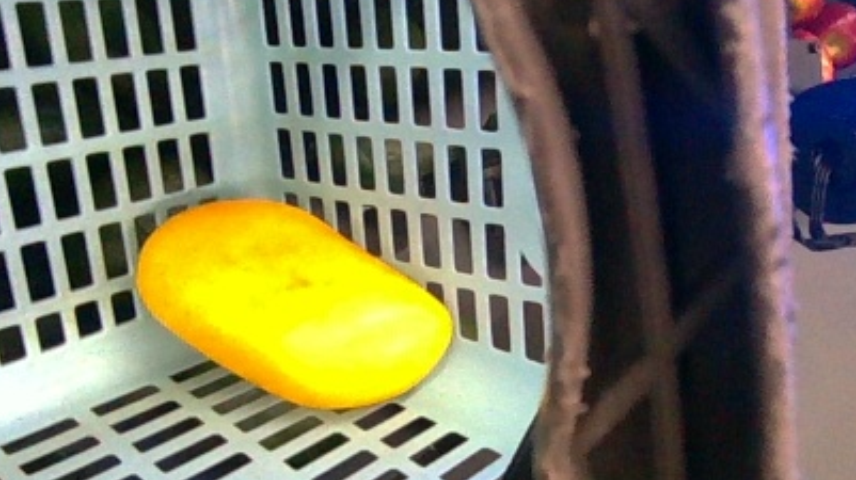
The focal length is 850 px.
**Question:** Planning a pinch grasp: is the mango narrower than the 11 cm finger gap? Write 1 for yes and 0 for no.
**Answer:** 1

